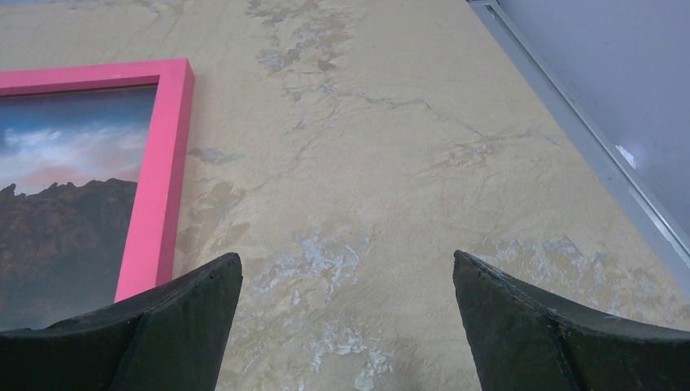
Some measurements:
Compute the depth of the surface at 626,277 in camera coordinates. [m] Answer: about 0.222 m
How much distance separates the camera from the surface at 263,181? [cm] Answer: about 25.6 cm
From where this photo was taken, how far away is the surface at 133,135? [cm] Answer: about 26.6 cm
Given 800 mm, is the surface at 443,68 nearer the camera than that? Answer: yes
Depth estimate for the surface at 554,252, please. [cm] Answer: about 23.0 cm
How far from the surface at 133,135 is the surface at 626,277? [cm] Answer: about 35.7 cm
